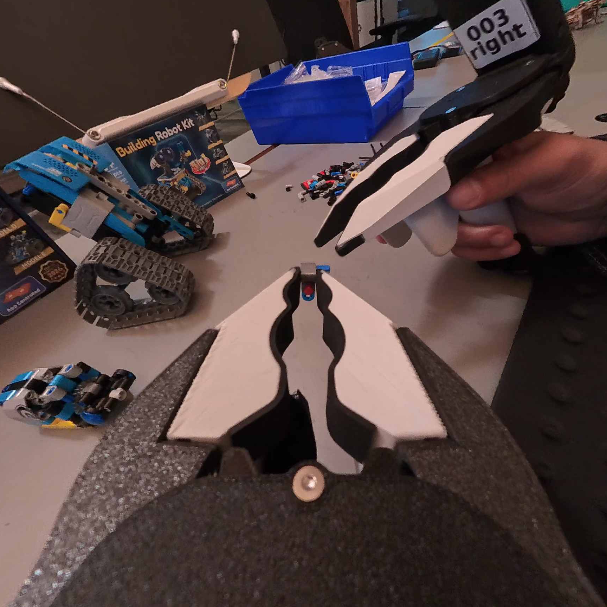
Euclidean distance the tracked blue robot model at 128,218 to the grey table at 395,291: 27.0 cm
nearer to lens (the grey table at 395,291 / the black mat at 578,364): the black mat
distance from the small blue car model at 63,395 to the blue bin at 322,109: 53.6 cm
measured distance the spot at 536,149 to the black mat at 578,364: 12.4 cm
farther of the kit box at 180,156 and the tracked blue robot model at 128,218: the kit box
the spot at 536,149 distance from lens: 15.2 cm
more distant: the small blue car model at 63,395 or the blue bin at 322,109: the blue bin
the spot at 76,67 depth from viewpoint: 34.8 cm
